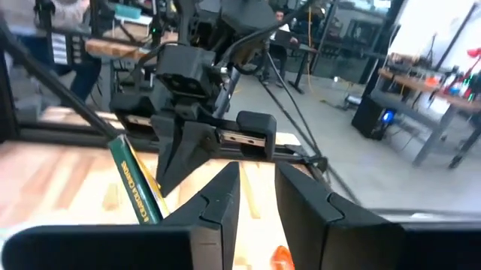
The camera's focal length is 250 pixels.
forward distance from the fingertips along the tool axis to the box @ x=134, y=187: 0.029 m.
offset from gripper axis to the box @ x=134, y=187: Left by 0.073 m / down by 0.025 m.
